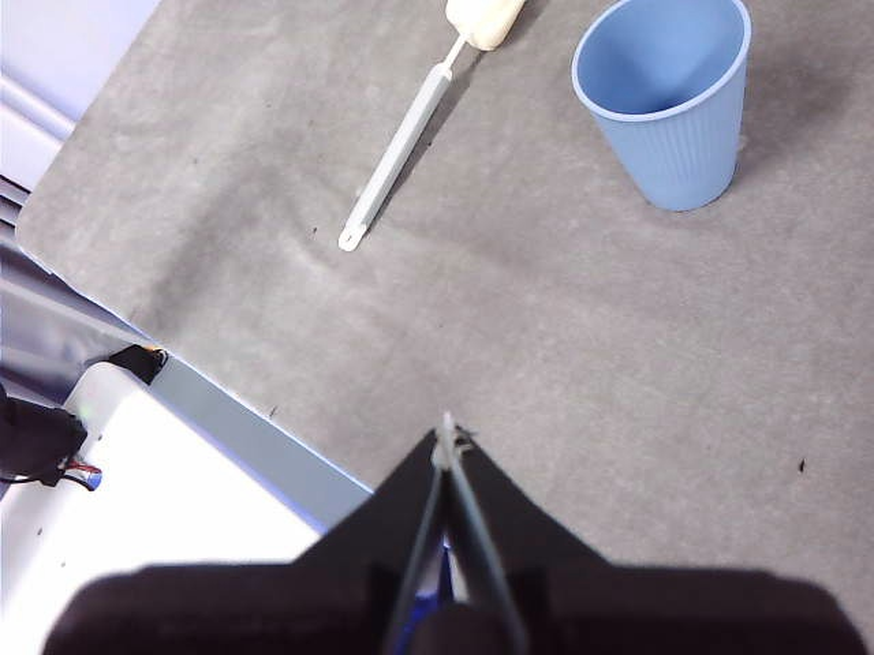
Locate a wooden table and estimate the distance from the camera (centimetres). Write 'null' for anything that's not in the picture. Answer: null
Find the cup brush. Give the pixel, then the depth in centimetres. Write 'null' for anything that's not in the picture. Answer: 409,128, 49 cm
